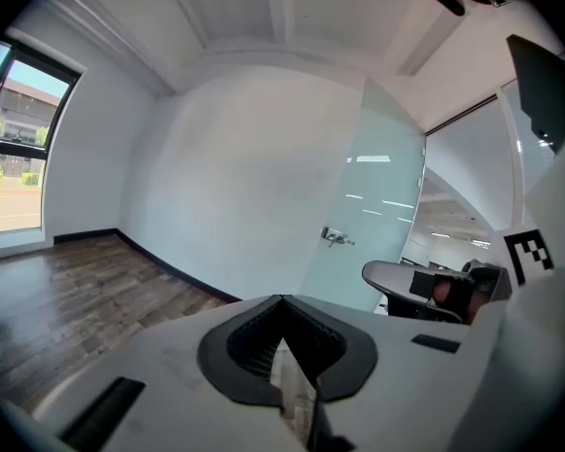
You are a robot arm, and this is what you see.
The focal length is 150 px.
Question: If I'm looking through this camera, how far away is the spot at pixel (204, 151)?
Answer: 47.2 inches

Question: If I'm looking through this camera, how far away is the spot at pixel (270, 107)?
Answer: 44.5 inches

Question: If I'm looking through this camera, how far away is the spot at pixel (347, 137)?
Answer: 44.3 inches

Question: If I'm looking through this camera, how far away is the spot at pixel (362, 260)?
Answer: 40.3 inches

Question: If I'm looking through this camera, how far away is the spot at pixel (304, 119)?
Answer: 44.4 inches

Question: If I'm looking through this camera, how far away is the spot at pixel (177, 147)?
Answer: 47.5 inches

